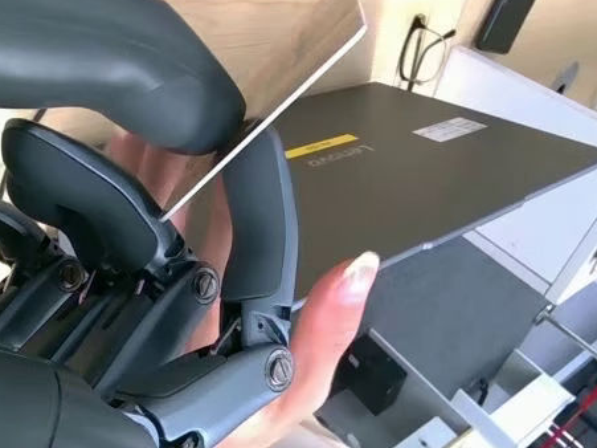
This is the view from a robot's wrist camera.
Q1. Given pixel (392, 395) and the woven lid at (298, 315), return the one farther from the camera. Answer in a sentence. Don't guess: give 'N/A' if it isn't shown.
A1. N/A

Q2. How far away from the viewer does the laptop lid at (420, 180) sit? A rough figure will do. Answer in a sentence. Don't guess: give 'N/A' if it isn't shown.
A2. Looking through the camera, the laptop lid at (420, 180) is about 414 mm away.

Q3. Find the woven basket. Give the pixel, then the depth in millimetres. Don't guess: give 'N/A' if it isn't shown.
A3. N/A

